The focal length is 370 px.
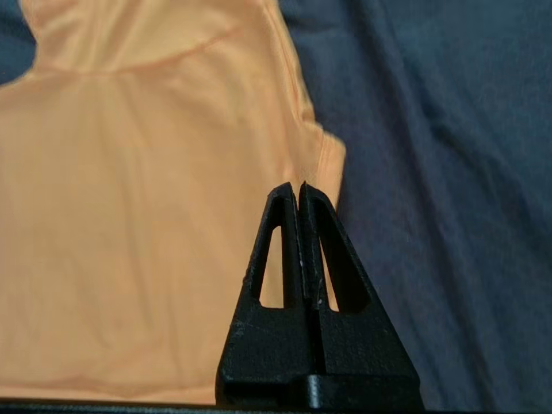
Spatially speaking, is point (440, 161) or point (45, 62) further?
point (45, 62)

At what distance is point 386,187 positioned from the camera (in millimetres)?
225

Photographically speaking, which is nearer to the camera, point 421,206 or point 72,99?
point 421,206

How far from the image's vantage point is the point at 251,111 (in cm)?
24.3

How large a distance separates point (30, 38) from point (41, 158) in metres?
0.103

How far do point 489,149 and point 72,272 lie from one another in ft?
0.965

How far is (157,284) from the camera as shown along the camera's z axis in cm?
25.9

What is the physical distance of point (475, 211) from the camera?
0.707ft

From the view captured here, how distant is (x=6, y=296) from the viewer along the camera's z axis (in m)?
0.290

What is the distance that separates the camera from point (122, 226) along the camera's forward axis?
10.62 inches

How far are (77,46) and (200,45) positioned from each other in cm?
10.5

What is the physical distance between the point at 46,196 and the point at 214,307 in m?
0.163

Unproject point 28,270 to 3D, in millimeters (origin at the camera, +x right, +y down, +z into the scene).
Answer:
(-195, 50, 285)

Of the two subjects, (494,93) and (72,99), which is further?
(72,99)

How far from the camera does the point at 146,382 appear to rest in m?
0.248

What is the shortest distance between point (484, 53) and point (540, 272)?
127 mm

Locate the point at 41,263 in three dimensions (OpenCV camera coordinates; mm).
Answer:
(-183, 44, 283)

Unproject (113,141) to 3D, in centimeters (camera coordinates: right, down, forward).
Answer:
(-12.2, -4.9, 27.4)

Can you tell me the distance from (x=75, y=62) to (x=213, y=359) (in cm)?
24.4

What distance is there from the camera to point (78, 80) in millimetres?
281

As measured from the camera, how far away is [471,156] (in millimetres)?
215
